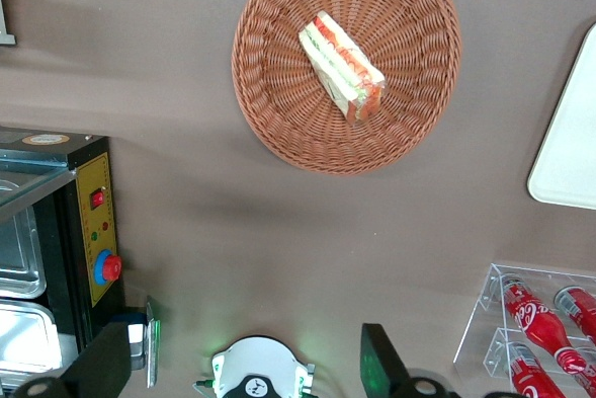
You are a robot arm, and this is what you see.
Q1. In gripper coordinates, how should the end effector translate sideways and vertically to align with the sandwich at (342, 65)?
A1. 9.0 centimeters right, 16.3 centimeters up

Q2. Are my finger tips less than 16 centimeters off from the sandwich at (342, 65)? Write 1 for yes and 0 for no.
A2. 0

